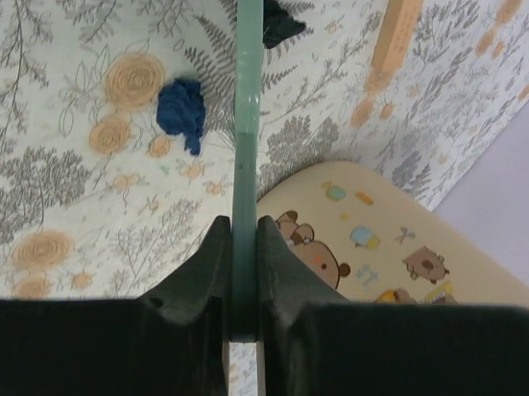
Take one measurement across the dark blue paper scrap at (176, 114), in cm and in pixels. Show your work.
Real size ≈ 3.5 cm
Opposite edges: (156, 112), (205, 118)
Apparent size = √((205 - 156)² + (118 - 112)²) = 49 px
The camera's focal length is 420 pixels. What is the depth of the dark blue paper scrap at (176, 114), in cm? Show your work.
Depth = focal length · real size / apparent size = 420 · 3.5 / 49 = 30.0 cm
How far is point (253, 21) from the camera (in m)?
0.149
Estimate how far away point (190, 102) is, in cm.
28.3
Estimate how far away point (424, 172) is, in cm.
57.8
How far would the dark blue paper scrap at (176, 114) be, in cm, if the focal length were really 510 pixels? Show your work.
Depth = focal length · real size / apparent size = 510 · 3.5 / 49 = 36.4 cm
